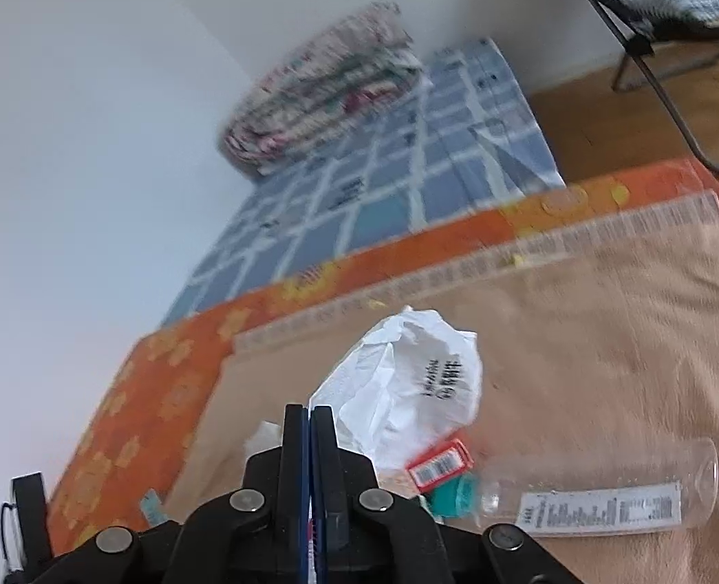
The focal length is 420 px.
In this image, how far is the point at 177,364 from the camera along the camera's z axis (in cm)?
73.4

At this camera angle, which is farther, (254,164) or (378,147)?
(254,164)

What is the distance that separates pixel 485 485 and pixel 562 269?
0.710 feet

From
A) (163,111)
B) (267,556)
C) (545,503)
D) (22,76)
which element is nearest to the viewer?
(267,556)

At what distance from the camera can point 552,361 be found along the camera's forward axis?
1.061 feet

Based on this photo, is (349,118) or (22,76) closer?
(22,76)

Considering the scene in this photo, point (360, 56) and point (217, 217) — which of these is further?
point (217, 217)

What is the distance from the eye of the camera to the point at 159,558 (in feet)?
0.20

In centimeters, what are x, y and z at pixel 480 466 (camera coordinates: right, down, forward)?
(9.5, 13.0, 29.3)

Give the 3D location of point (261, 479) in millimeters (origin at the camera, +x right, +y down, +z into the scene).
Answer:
(-21, 42, 87)

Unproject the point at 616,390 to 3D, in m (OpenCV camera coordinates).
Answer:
(0.197, 0.071, 0.272)

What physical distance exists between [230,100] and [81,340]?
1.17m

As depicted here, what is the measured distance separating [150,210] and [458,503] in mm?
1168

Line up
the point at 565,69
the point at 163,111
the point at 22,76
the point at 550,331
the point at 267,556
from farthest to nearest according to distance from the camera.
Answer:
the point at 565,69, the point at 163,111, the point at 22,76, the point at 550,331, the point at 267,556

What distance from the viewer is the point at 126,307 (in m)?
0.98

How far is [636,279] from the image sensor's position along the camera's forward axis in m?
0.32

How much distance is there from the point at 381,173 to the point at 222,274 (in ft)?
1.51

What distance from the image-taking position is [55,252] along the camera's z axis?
0.84 metres

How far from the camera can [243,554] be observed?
0.07m

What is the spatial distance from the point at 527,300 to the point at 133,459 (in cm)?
62.1

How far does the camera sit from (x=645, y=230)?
346 millimetres

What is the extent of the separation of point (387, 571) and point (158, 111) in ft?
4.94

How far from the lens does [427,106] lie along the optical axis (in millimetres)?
1098
